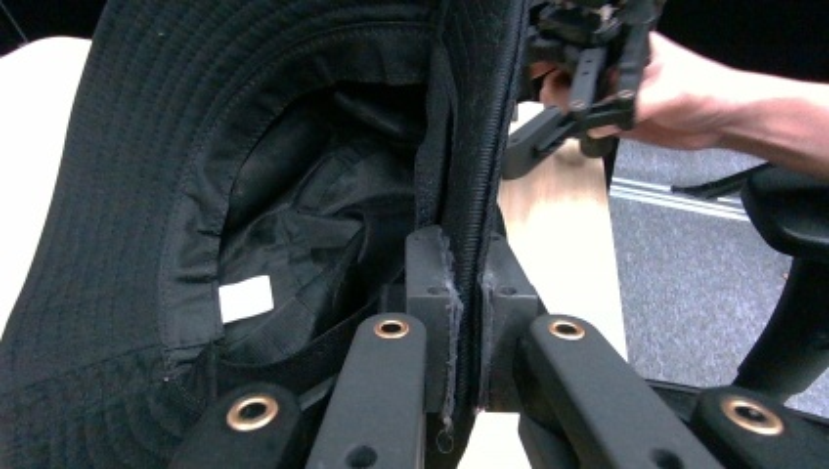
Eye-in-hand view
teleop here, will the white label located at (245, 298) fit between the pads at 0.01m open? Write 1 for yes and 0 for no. 0
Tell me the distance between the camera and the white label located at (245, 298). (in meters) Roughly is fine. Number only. 0.24
